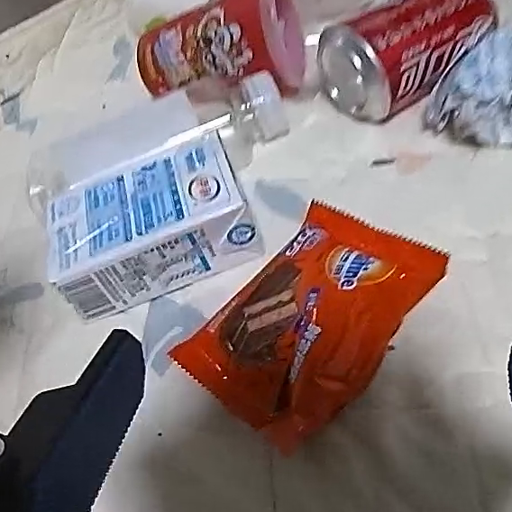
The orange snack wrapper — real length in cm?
End to end, the orange snack wrapper spans about 10.7 centimetres.

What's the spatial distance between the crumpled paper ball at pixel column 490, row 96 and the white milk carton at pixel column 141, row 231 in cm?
Straight-line distance, the crumpled paper ball to the white milk carton: 19.2 centimetres.

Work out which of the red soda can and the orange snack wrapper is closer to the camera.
In the comparison between the red soda can and the orange snack wrapper, the closer to the camera is the orange snack wrapper.

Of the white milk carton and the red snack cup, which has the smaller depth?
In this photo, of the white milk carton and the red snack cup, the one closer to the camera is the white milk carton.

